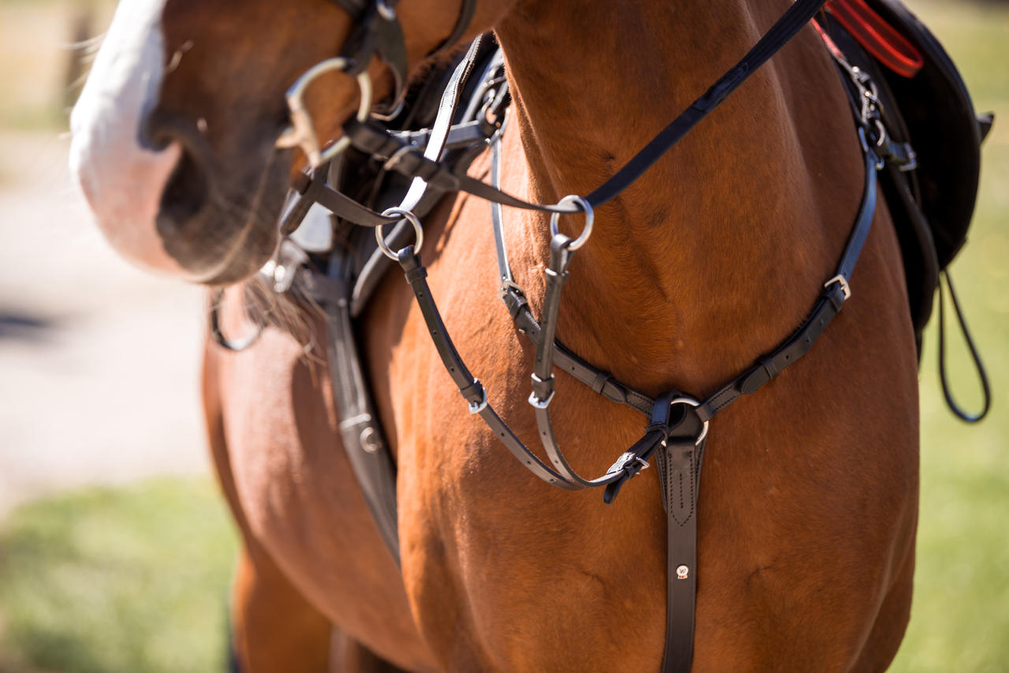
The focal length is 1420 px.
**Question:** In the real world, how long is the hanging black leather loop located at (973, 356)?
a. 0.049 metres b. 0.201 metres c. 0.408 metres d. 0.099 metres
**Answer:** b

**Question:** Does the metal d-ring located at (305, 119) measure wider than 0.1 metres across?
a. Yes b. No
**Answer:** b

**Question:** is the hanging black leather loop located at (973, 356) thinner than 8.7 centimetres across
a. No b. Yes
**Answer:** b

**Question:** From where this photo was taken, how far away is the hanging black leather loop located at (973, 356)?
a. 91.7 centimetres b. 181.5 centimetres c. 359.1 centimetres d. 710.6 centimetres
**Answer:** b

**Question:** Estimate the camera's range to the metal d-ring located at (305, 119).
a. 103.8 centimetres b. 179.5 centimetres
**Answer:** a

